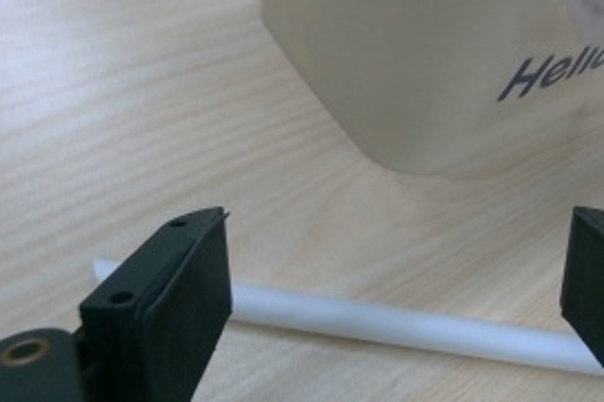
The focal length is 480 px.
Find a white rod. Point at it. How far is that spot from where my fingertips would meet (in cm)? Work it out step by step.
Where the fingertips would meet: at (403, 236), depth ≈ 11.4 cm
White rod: at (318, 314), depth ≈ 15.8 cm
Ahead = object depth - fingertip depth = 15.8 - 11.4 = 4.4 cm
Right of the fingertips ≈ -2.4 cm
Down from the fingertips ≈ 2.8 cm
Distance = √(ahead² + right² + down²) = √(4.4² + (-2.4)² + 2.8²) = 5.7 cm
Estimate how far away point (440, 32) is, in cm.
15.0
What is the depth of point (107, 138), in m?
0.188
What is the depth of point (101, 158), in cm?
18.2
